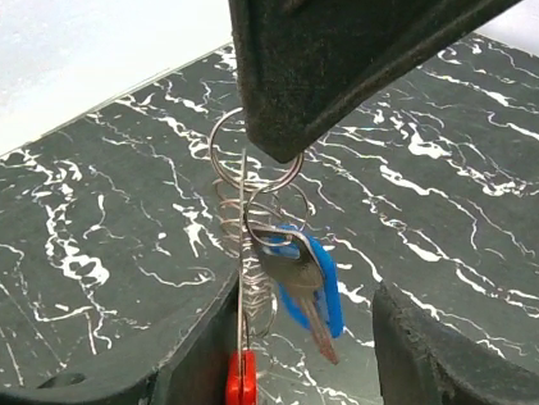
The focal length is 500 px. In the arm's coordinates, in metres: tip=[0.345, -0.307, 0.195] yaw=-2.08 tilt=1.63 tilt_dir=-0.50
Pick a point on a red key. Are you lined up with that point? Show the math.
Red key: at (241, 386)
Where the gripper would land if lowered vertically: (304, 292)
Error right in the picture ≈ -0.015 m
Error up in the picture ≈ -0.035 m
Picture right, in the arm's axes = (cos(yaw), sin(yaw)) = (cos(-2.08), sin(-2.08)) = (-0.487, -0.873)
Picture up, in the arm's axes = (-sin(yaw), cos(yaw)) = (0.873, -0.487)
Move = error right × picture right + error up × picture up = -0.015 × (-0.487, -0.873) + (-0.035) × (0.873, -0.487) = (-0.023, 0.030) m
Target = tip + move = (0.345, -0.307) + (-0.023, 0.030) = (0.322, -0.277) m
Length of the move = √((-0.023)² + 0.030²) = 0.038 m
Lined up (within 0.02 m)? 0.038 ≥ 0.02, so no
